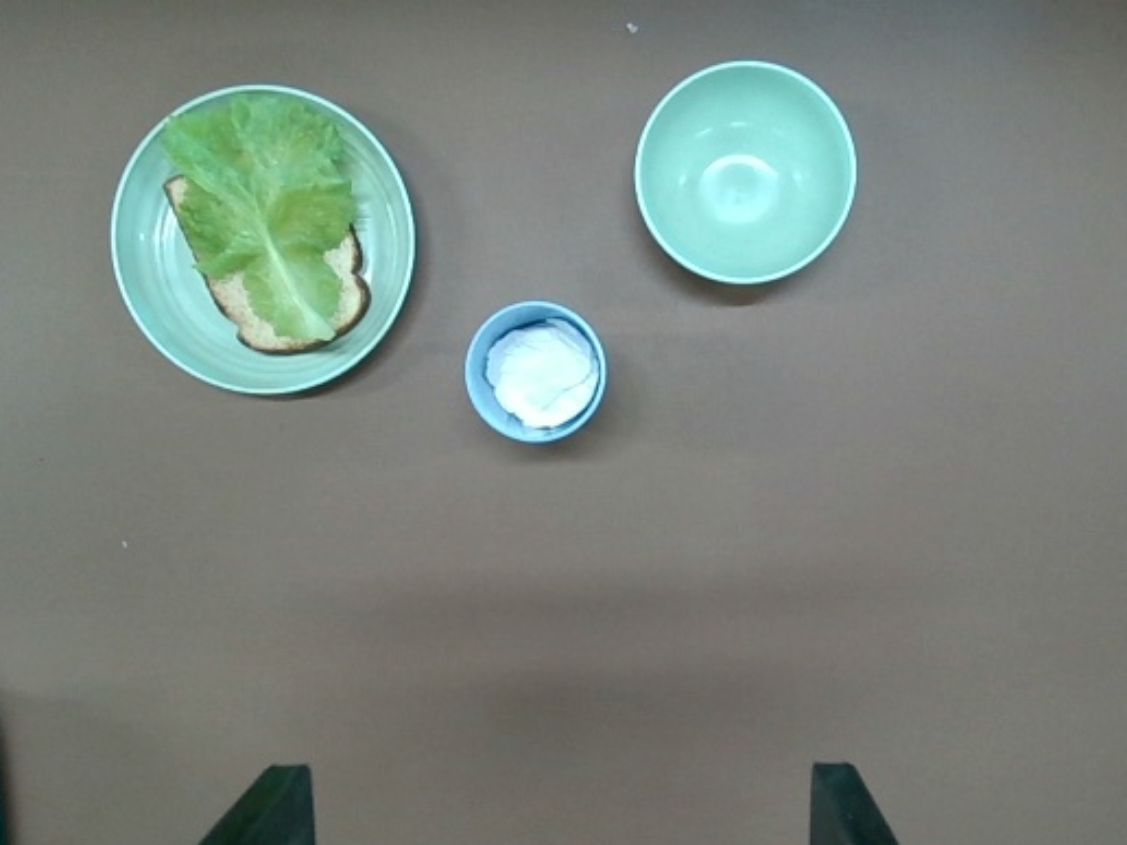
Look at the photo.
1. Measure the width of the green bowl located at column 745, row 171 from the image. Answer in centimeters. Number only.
13.5
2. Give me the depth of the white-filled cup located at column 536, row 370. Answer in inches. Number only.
20.8
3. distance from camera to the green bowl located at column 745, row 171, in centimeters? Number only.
55.7
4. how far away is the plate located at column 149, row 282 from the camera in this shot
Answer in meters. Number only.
0.556
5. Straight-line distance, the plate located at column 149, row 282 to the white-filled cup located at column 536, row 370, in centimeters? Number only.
26.7
